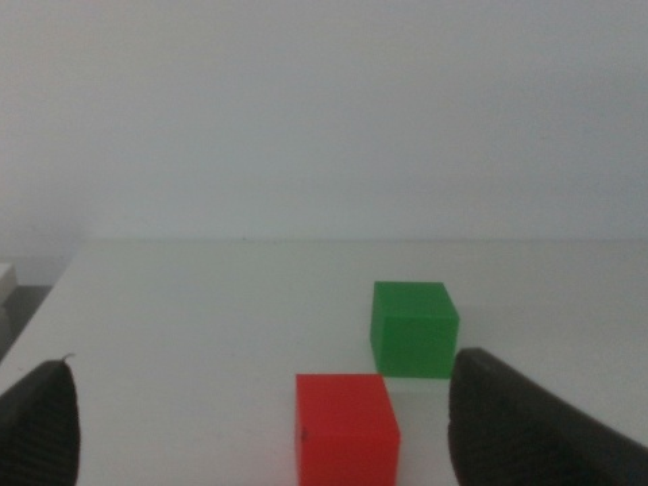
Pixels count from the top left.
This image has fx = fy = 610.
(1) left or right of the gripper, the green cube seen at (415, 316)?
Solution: Right.
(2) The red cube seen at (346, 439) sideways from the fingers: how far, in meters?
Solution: Right 0.046 m.
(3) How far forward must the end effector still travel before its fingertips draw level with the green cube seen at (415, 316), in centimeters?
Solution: Approx. 26.3 cm.
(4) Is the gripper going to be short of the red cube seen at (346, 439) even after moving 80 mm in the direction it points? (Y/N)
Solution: Y.
